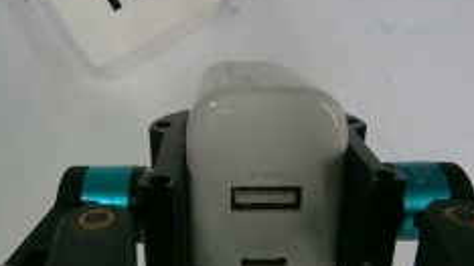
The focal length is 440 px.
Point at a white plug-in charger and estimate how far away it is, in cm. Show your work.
Location: (266, 126)
Opposite edges: (191, 196), (341, 196)
Span in pixels = 341 − 191 = 150 px
True span ≈ 3.2 cm
Depth = focal length × true span ÷ span in pixels = 440 × 3.2 ÷ 150 = 9.4 cm
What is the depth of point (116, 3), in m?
0.23
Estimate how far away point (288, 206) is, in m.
0.09
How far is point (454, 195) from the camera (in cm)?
8.8
